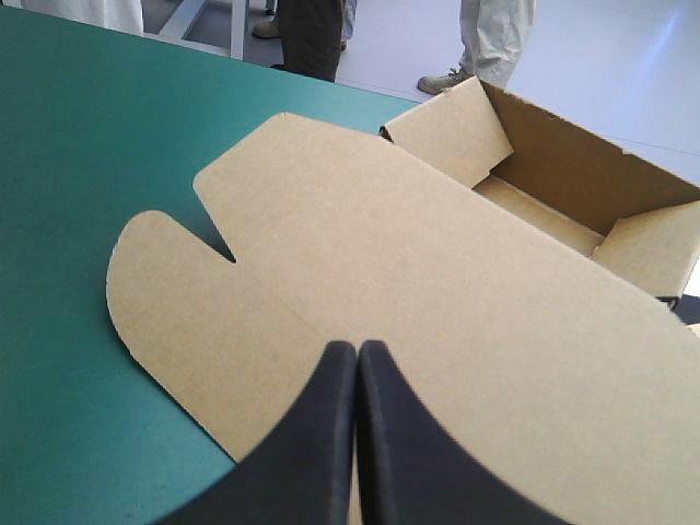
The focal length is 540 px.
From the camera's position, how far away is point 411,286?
358 millimetres

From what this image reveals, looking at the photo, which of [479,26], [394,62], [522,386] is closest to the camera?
[522,386]

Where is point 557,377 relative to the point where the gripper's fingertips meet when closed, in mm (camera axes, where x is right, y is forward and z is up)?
(118, 189, -48)

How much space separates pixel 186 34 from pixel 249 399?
2.202m

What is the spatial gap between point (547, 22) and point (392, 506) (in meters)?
3.617

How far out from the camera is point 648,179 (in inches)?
21.43

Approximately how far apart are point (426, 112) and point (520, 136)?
13.7 cm

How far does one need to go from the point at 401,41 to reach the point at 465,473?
2.848m

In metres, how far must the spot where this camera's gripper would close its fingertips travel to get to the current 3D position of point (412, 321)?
0.227

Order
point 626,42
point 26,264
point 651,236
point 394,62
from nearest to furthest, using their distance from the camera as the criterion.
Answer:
point 26,264
point 651,236
point 394,62
point 626,42

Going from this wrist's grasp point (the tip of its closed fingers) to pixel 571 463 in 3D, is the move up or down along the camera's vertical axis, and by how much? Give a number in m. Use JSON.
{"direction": "down", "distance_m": 0.087}

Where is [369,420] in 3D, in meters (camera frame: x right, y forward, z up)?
(0.003, 0.090, -0.030)

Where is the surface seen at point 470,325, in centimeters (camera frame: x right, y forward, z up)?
(7.6, 33.6, -5.5)

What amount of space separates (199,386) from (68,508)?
0.100m

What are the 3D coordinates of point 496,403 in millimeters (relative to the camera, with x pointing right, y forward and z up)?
(84, 310, -95)

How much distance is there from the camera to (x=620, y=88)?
2.745m

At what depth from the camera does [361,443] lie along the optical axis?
100 mm

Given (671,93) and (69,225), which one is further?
(671,93)

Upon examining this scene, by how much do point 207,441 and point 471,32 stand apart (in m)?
1.974

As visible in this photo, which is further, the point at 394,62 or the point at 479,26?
the point at 394,62

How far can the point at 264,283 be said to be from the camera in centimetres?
38.4

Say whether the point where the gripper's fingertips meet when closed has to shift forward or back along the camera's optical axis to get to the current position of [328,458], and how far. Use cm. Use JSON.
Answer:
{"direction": "back", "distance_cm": 4.8}

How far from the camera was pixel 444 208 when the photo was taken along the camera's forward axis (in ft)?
1.267

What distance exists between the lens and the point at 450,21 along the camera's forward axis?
3.079 meters

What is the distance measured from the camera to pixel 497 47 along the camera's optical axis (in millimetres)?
1987

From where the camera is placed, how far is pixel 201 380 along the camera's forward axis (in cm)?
37.6
